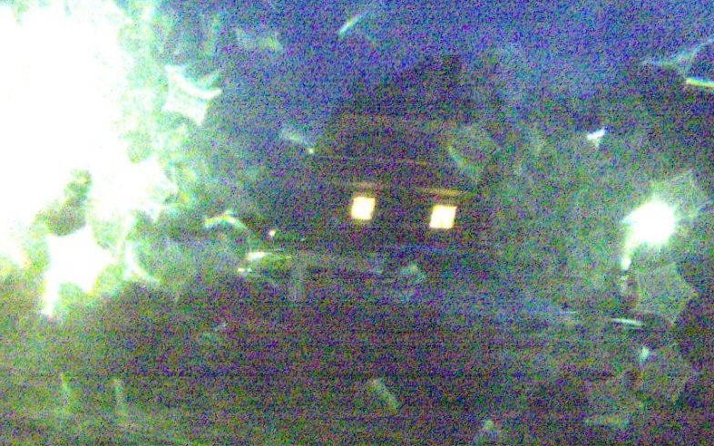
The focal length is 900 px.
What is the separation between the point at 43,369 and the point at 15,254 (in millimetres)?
3878

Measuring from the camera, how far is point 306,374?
1262 cm

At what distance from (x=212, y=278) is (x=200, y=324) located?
2.74 m

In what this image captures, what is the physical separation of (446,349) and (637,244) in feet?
122

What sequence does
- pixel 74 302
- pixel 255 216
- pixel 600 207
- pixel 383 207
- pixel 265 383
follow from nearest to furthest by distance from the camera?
pixel 265 383 < pixel 74 302 < pixel 255 216 < pixel 383 207 < pixel 600 207

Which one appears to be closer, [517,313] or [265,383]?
[265,383]

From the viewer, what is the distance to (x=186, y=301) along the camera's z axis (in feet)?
43.9

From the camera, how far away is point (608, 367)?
38.4 feet

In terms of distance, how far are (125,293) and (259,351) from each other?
4.17 m

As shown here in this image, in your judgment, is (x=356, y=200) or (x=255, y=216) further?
(x=356, y=200)

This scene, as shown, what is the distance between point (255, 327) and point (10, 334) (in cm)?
411

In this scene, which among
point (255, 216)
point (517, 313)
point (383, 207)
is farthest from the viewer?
point (383, 207)

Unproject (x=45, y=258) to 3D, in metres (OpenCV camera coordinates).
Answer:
(-5.77, 0.64, 16.55)

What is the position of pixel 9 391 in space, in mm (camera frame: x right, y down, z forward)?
(-5443, 2521, 13691)

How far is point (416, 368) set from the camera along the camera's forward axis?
484 inches

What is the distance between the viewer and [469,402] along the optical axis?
11999mm

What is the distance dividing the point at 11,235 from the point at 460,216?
83.3ft

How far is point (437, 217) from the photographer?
40.1m

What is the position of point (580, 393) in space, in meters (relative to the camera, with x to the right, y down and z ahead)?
(2.94, 2.17, 11.70)

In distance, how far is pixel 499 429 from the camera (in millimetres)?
11822

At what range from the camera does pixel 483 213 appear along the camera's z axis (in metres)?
39.5

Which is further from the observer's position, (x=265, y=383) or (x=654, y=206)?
(x=654, y=206)

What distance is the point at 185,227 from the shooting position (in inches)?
637
